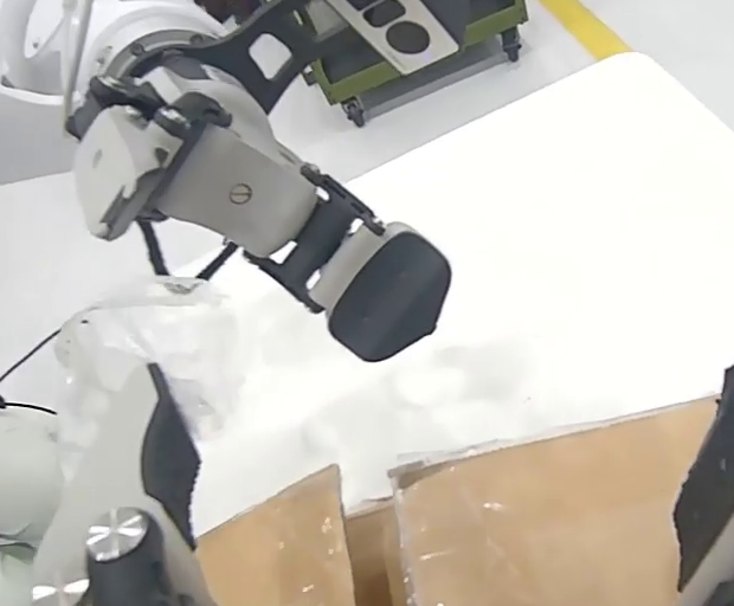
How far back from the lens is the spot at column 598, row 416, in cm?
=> 35 centimetres
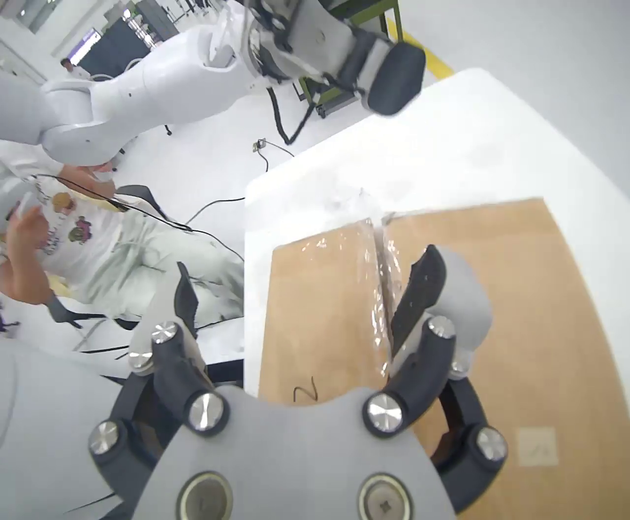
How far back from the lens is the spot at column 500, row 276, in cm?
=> 15 centimetres
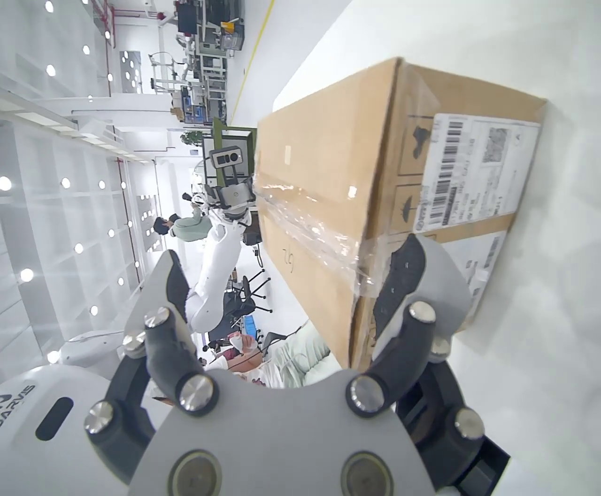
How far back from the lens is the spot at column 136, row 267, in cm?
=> 652 centimetres
